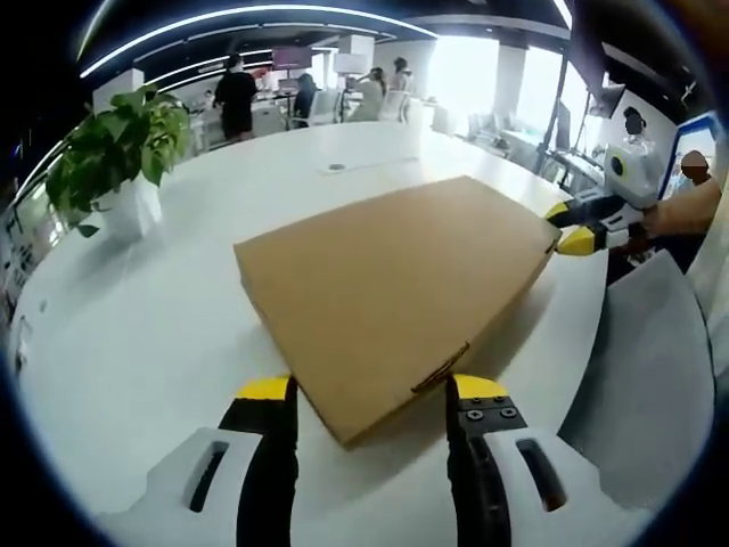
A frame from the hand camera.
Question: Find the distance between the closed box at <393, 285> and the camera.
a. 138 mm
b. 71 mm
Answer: a

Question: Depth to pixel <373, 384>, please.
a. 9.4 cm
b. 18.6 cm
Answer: a

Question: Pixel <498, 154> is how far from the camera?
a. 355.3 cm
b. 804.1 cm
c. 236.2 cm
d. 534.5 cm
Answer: c

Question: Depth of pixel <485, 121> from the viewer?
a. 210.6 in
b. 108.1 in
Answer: b

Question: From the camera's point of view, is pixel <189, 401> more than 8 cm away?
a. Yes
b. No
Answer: a

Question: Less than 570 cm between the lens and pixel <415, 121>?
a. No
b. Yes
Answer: b

